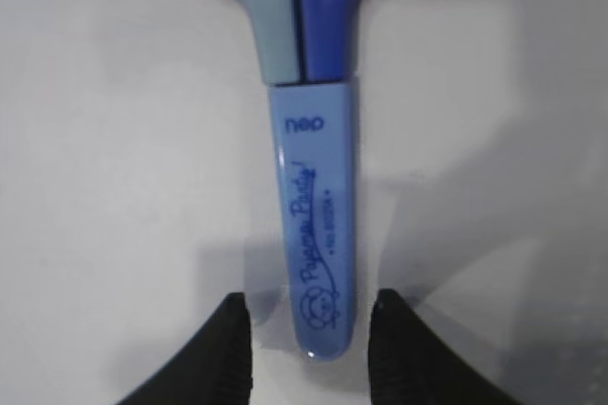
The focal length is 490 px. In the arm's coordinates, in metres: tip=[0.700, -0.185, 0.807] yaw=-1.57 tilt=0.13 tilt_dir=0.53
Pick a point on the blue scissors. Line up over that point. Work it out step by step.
Blue scissors: pixel (313, 230)
Going straight down, the gripper lands at: (308, 303)
Error right in the image ~ 0.001 m
Error up in the image ~ 0.019 m
Image right, in the arm's axes = (cos(yaw), sin(yaw)) = (cos(-1.57), sin(-1.57)) = (0.001, -1.000)
Image up, in the arm's axes = (-sin(yaw), cos(yaw)) = (1.000, 0.001)
Move = error right * image right + error up * image up = 0.001 * (0.001, -1.000) + 0.019 * (1.000, 0.001) = (0.019, -0.001) m
Goal = tip + move = (0.700, -0.185) + (0.019, -0.001) = (0.719, -0.186) m
Distance to move = sqrt(0.019**2 + (-0.001)**2) = 0.019 m
Already lined up (within 0.02 m)? 0.019 < 0.02, so yes
